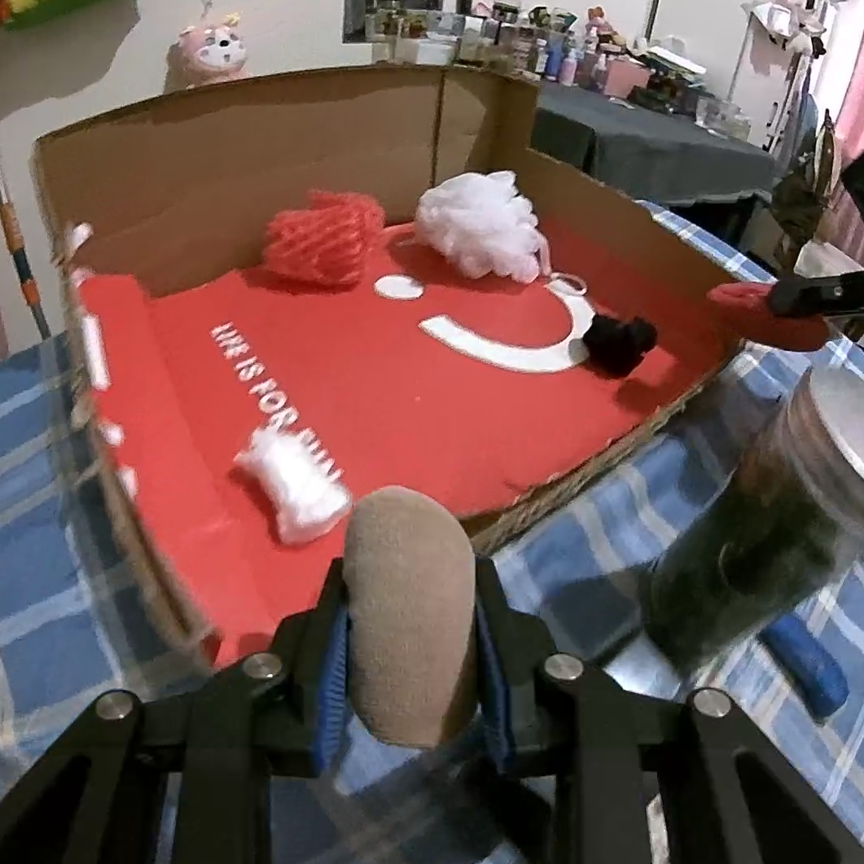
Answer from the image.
Of the small blue block and the black pom-pom, which is a longer way from the camera?
the black pom-pom
Of the tan sponge and the red netted puff, which is a longer way from the camera?
the red netted puff
Of the small white fluffy wad and the shallow cardboard box, which is a longer way from the camera?
the shallow cardboard box
What's the minimum gripper opening that fits around the tan sponge?
25 mm
